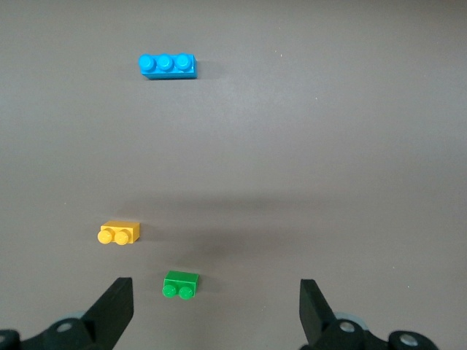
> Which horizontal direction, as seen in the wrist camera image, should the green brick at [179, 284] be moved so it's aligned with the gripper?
Right
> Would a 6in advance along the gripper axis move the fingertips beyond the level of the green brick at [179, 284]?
No
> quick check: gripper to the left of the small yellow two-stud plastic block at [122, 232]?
No
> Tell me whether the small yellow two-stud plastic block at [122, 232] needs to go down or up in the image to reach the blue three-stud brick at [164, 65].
Up
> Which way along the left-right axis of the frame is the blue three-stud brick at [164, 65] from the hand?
Left
